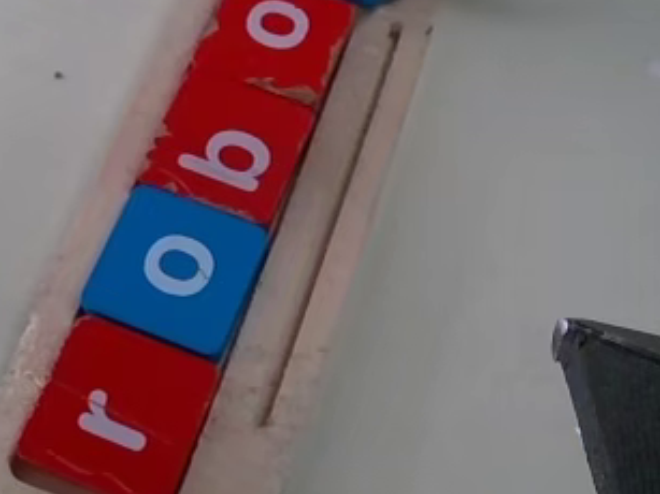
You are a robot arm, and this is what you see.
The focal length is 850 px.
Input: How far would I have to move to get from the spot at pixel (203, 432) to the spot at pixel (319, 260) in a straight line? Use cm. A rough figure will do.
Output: 5
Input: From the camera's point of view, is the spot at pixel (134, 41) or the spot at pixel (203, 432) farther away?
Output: spot at pixel (134, 41)
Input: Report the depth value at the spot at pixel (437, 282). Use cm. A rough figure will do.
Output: 19
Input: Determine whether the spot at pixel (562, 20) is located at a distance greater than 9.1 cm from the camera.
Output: Yes
